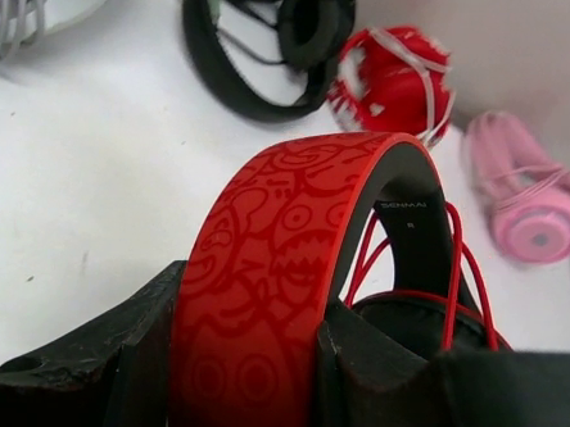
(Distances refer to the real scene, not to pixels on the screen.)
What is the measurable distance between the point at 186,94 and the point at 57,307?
0.20 m

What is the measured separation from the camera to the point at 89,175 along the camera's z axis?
0.34m

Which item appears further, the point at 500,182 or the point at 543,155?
the point at 543,155

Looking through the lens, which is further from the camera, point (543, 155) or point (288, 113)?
point (543, 155)

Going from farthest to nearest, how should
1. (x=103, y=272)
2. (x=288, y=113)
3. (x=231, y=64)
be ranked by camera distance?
(x=288, y=113) → (x=231, y=64) → (x=103, y=272)

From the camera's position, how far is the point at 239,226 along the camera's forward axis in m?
0.11

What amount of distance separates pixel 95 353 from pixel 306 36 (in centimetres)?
44.8

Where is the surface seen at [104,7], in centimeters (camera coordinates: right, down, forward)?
(-13.9, -15.9, 38.3)

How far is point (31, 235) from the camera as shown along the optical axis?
302 mm

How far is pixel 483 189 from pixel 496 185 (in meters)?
0.02

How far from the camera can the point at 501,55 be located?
0.62 meters

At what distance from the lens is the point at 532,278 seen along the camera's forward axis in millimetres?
700

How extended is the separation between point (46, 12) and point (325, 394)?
0.31m

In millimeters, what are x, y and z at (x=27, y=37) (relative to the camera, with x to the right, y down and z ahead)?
(-158, -108, 302)

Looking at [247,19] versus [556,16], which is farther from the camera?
[556,16]

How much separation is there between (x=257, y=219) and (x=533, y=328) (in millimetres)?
661

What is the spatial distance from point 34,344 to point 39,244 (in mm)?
61

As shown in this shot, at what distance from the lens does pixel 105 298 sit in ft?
1.05

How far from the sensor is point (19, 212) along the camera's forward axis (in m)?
0.30

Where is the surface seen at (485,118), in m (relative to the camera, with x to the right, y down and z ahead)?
(0.263, -0.124, 0.672)

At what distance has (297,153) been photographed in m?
0.12

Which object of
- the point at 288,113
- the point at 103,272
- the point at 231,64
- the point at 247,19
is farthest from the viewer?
the point at 247,19

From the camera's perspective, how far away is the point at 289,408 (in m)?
0.09
